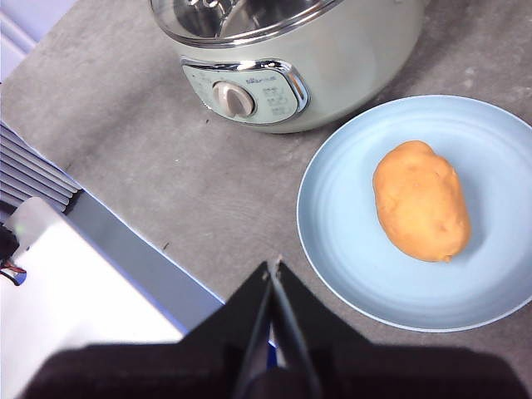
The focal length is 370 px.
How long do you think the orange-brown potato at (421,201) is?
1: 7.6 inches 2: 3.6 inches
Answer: 2
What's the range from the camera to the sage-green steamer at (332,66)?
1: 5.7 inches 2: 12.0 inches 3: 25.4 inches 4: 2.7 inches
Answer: 2
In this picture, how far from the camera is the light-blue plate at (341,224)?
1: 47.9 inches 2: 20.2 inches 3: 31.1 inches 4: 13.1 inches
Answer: 4
